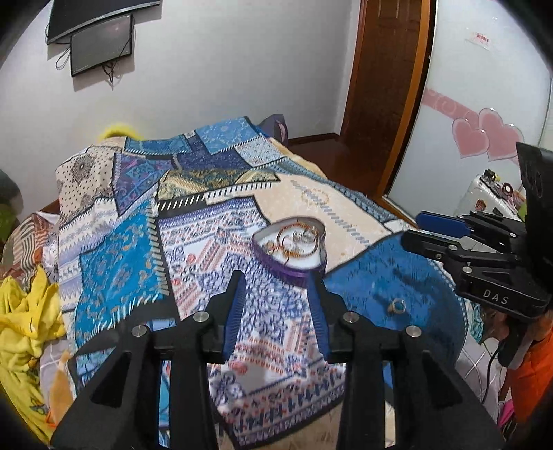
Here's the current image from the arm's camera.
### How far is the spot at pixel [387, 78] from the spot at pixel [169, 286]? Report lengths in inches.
roughly 79.5 in

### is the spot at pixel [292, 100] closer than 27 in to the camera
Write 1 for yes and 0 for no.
0

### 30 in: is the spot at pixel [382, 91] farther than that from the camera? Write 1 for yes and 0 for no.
1

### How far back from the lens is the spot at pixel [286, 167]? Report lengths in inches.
roughly 24.1 in

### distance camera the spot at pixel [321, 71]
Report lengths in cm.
roughly 152.6 cm

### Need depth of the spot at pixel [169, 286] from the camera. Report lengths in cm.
roughly 22.7 cm

